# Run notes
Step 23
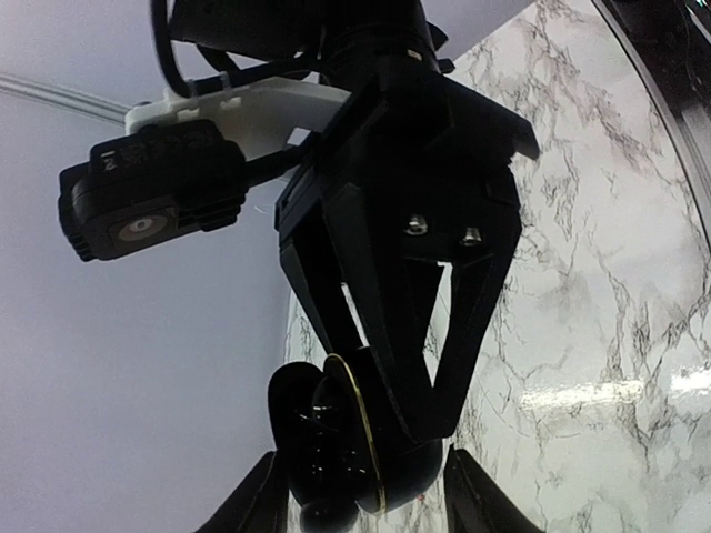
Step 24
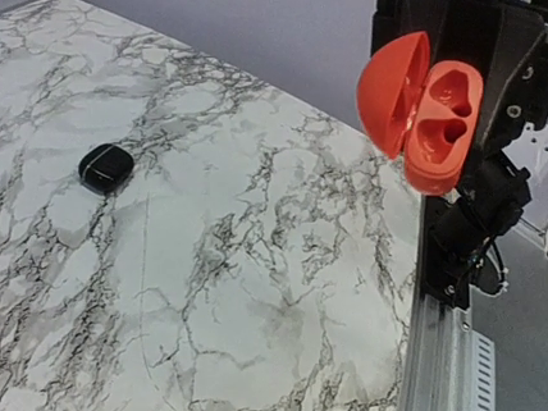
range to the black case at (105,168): 38.3 cm
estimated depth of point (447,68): 13.9 cm
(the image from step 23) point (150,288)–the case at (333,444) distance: 65.9 cm
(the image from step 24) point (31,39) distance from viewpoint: 52.1 cm
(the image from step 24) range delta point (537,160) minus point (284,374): 8.8 cm
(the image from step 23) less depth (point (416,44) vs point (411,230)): point (411,230)
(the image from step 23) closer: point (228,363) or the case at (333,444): the case at (333,444)
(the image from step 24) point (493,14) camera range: 16.5 cm
